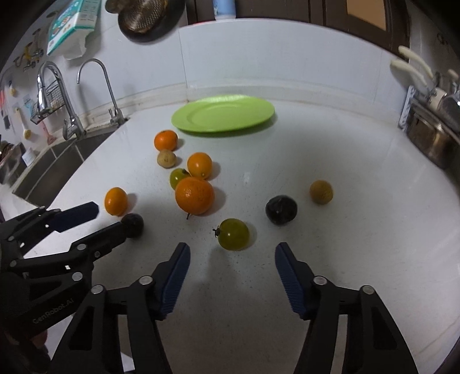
Is the green fruit located at (232, 233) narrower than a width of 1 centimetre?
A. Yes
B. No
-> B
what move in the camera's directions, left/right, up/down and forward/back, gets the green plate located at (226, 112) to where the green fruit located at (232, 233) is?
A. 1.4 centimetres to the right, 22.1 centimetres down and 22.3 centimetres back
B. 1.4 centimetres to the right, 22.1 centimetres up and 22.3 centimetres back
-> A
